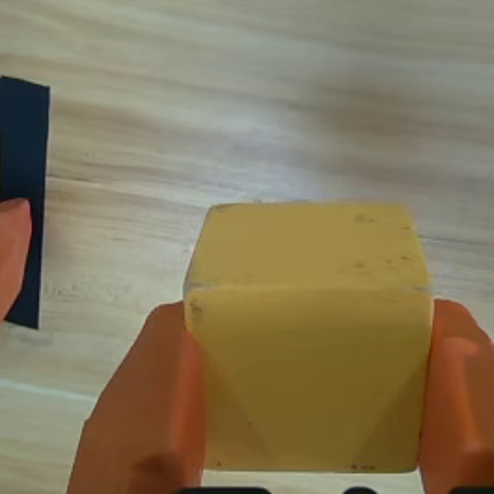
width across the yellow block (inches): 1.6
